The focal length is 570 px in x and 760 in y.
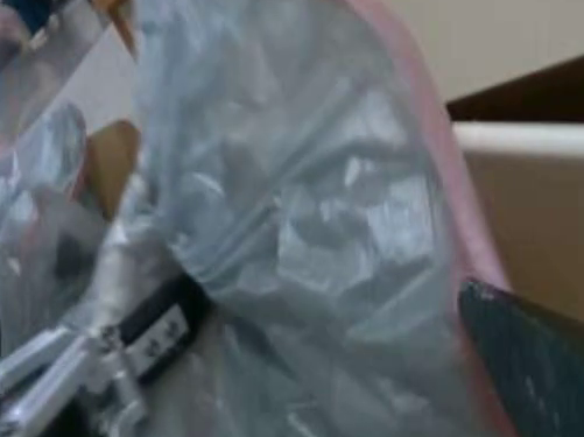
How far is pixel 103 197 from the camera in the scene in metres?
1.109

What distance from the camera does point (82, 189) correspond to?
3.444 ft

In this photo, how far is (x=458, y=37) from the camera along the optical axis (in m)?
0.394

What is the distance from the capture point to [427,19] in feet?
1.293

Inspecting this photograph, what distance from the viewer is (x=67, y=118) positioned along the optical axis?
1.067m

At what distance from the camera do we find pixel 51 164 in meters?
1.024

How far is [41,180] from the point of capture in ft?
3.297
